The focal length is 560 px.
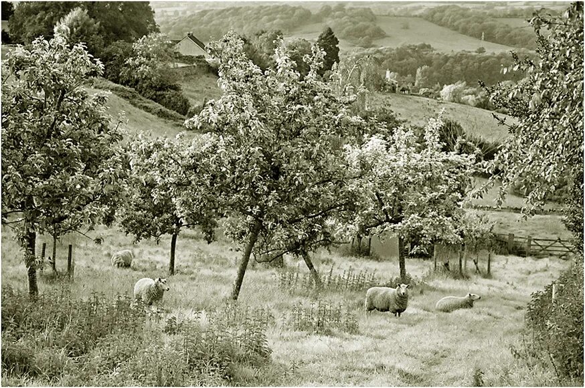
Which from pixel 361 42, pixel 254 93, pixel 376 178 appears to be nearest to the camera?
pixel 254 93

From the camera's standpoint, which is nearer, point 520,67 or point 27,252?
point 520,67

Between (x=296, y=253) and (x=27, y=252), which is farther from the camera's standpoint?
(x=296, y=253)

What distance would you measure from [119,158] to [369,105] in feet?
160

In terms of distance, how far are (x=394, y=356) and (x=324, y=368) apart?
2.36m

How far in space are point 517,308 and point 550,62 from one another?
1624cm

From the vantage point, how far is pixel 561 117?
966cm

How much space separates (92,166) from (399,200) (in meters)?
16.4

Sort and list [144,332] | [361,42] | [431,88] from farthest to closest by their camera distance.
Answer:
[431,88] → [361,42] → [144,332]

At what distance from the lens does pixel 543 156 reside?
388 inches

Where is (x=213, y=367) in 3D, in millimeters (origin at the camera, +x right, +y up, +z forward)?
(-1530, -3378, 10891)

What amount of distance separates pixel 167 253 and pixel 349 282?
11346 millimetres

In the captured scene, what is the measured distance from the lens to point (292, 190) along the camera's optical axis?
17.4 m

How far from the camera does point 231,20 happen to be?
112 feet

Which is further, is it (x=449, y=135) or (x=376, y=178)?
(x=449, y=135)

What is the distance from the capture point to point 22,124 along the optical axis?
13039mm

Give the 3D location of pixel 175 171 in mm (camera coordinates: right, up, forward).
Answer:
(-3748, 720, 17969)

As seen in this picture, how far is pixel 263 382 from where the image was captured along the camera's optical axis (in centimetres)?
1127

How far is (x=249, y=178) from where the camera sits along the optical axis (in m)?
17.0

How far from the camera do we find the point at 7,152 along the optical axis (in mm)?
12672

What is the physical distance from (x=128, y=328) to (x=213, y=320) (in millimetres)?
2872

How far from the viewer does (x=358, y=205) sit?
1994cm

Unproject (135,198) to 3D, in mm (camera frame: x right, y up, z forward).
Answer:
(-7231, -200, 25797)
